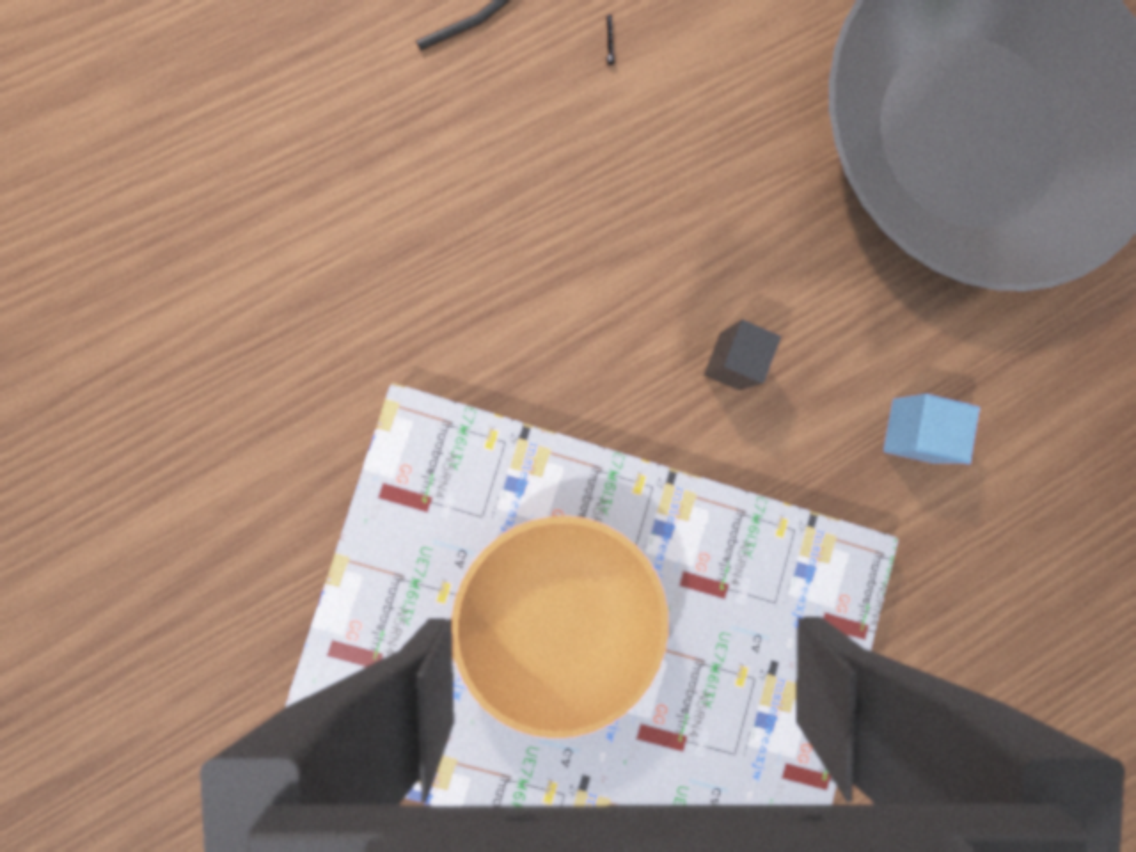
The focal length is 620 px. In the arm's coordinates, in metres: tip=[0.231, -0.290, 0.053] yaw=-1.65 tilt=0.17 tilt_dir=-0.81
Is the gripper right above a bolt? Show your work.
Bolt: pixel (609, 43)
Where the gripper would land: (563, 562)
Error right in the image: about 0.025 m
Error up in the image: about 0.250 m
Image right, in the arm's axes = (cos(yaw), sin(yaw)) = (cos(-1.65), sin(-1.65)) = (-0.079, -0.997)
Image up, in the arm's axes = (-sin(yaw), cos(yaw)) = (0.997, -0.079)
Move = error right * image right + error up * image up = 0.025 * (-0.079, -0.997) + 0.250 * (0.997, -0.079) = (0.247, -0.045) m
New position = tip + move = (0.231, -0.290) + (0.247, -0.045) = (0.478, -0.335) m
Distance to move = sqrt(0.247^2 + (-0.045)^2) = 0.251 m
Lined up (within 0.02 m)? 0.251 >= 0.02, so no
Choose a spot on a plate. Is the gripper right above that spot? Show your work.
Plate: pixel (991, 132)
Where the gripper would land: (563, 562)
Error right in the image: about 0.226 m
Error up in the image: about 0.215 m
Image right, in the arm's axes = (cos(yaw), sin(yaw)) = (cos(-1.65), sin(-1.65)) = (-0.079, -0.997)
Image up, in the arm's axes = (-sin(yaw), cos(yaw)) = (0.997, -0.079)
Move = error right * image right + error up * image up = 0.226 * (-0.079, -0.997) + 0.215 * (0.997, -0.079) = (0.197, -0.242) m
New position = tip + move = (0.231, -0.290) + (0.197, -0.242) = (0.428, -0.532) m
Distance to move = sqrt(0.197^2 + (-0.242)^2) = 0.312 m
Lined up (within 0.02 m)? 0.312 >= 0.02, so no
